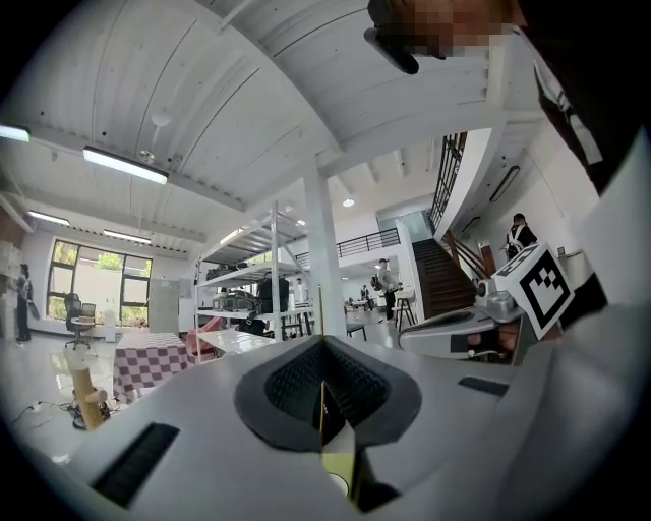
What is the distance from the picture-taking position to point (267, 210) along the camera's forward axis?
245.6cm

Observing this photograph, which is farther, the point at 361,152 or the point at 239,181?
the point at 239,181

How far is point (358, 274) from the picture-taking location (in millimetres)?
7434

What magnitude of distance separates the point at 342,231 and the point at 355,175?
2.803 metres

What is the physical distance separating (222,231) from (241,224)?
741 mm

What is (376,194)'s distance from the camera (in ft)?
23.450

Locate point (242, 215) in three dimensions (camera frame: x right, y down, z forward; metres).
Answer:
(-1.472, -0.845, 2.562)

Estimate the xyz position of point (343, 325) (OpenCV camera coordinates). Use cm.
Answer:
(20.2, 63.9, 146.0)

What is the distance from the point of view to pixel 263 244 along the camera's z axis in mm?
1931

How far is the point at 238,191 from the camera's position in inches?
88.80

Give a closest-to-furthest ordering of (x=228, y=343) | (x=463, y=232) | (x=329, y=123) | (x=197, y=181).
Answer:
1. (x=329, y=123)
2. (x=228, y=343)
3. (x=197, y=181)
4. (x=463, y=232)

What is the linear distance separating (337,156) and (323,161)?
0.616ft

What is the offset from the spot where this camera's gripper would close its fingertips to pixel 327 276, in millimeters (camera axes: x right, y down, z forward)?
(29, 88, 1327)

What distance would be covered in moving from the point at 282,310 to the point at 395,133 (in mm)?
2201

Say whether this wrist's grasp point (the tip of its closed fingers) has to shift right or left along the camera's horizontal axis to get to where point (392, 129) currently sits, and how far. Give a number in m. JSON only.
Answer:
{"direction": "right", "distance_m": 0.794}

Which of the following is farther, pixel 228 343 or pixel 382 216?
pixel 382 216

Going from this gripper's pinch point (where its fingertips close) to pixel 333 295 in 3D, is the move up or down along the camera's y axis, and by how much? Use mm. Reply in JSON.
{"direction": "down", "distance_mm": 268}

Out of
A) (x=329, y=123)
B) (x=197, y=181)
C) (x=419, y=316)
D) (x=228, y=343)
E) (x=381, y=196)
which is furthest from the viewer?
(x=381, y=196)

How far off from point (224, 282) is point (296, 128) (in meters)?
2.101

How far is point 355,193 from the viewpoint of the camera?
733.4 centimetres

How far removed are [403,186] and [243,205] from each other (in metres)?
7.338

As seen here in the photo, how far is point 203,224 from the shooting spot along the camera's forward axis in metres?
2.971

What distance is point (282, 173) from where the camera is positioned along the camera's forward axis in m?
2.050

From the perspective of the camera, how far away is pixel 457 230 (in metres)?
4.258

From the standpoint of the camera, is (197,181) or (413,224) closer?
(197,181)

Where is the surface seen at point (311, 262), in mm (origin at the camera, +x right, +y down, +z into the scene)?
(-115, 7, 1545)

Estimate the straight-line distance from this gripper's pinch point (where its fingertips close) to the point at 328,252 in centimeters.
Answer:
139.5
